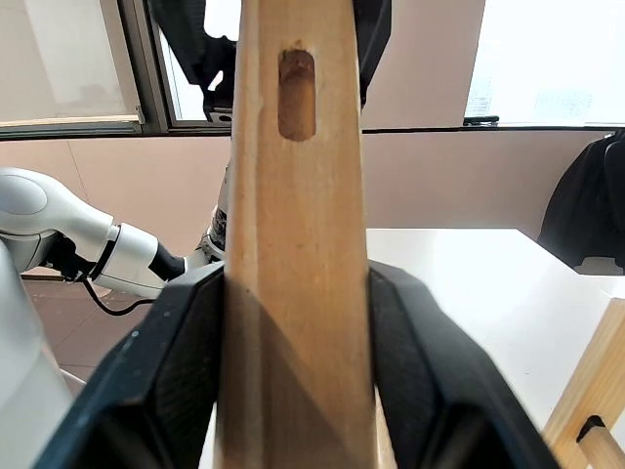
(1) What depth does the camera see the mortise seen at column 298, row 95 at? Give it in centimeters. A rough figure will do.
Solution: 10
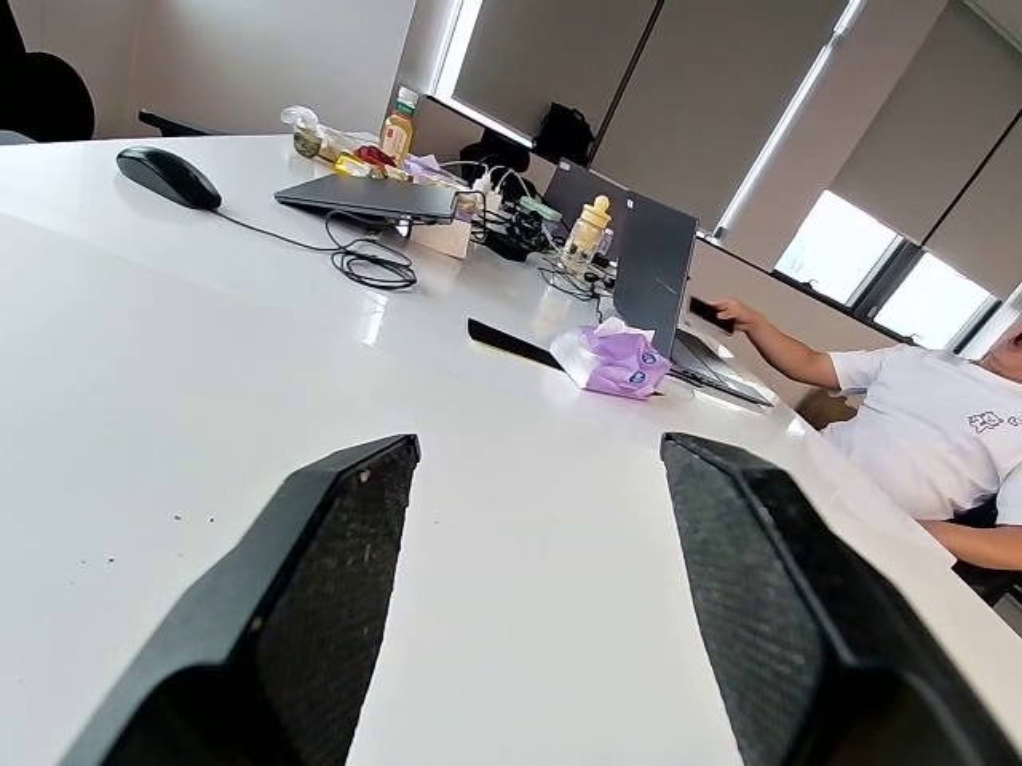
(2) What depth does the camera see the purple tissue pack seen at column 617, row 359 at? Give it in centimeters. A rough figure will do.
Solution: 58
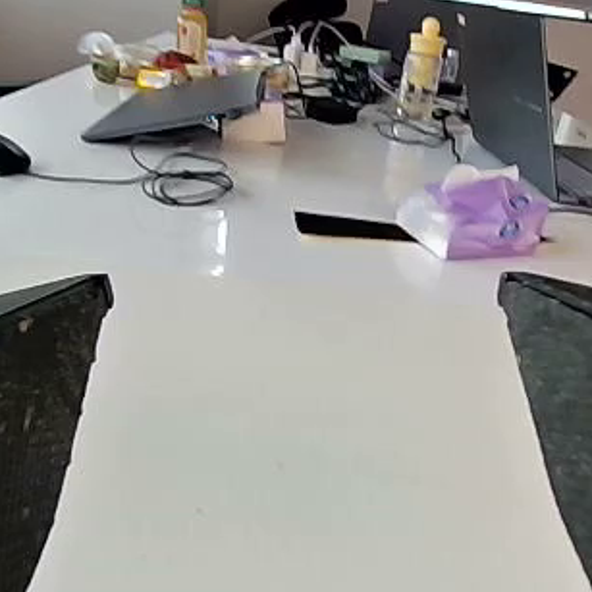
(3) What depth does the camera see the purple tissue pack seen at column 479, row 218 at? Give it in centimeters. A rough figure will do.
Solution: 57
